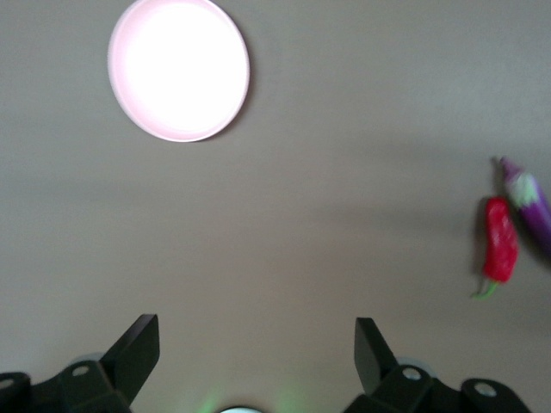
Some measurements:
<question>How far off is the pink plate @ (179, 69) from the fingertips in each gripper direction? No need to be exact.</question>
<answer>left 13 cm / up 24 cm / forward 34 cm</answer>
